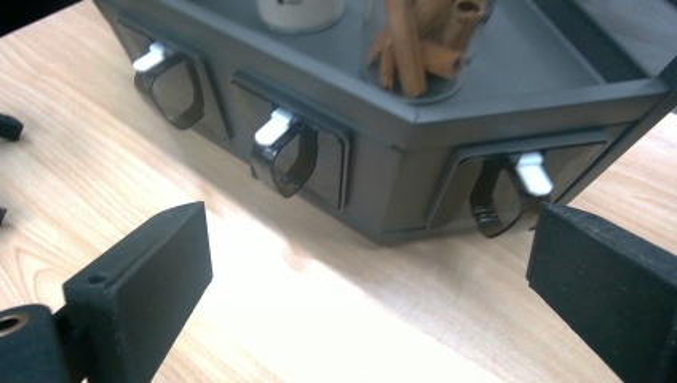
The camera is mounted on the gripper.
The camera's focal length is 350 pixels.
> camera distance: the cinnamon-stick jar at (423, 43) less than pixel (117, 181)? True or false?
true
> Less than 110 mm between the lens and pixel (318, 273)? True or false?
false
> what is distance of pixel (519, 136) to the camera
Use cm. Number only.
16.1
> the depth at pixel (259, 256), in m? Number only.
0.243
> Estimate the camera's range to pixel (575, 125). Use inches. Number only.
6.3
